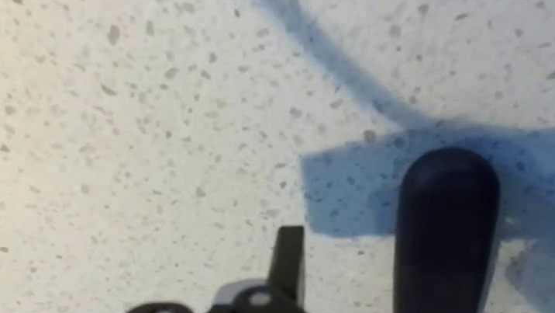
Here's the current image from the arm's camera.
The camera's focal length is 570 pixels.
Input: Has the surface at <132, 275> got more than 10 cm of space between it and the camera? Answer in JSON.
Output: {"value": true}
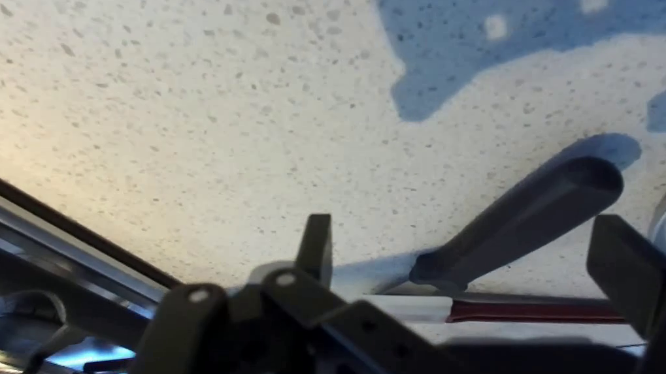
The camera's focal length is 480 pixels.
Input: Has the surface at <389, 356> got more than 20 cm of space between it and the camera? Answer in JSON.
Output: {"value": false}
